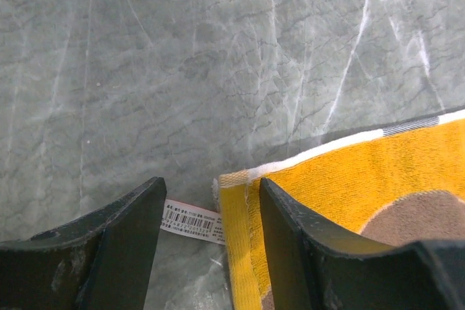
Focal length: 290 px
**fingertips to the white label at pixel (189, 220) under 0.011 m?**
no

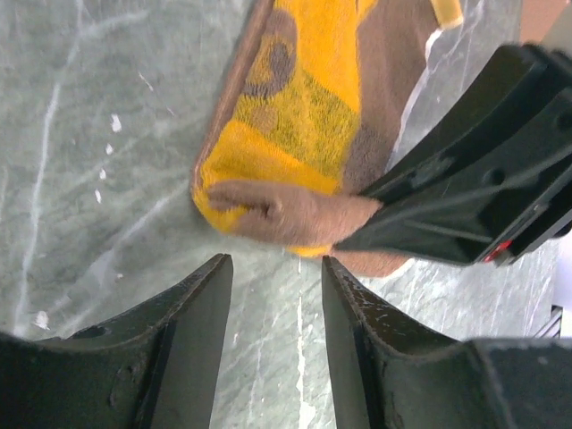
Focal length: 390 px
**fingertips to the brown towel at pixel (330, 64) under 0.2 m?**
yes

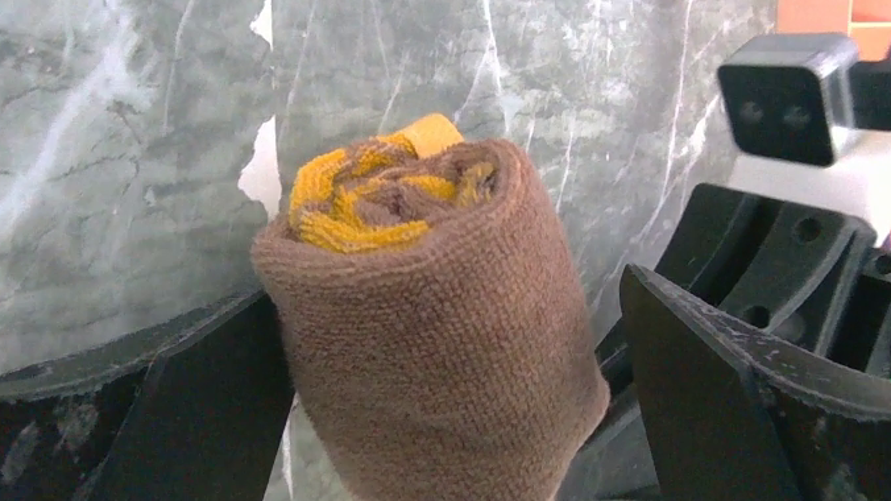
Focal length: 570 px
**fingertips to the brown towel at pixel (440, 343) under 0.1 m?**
yes

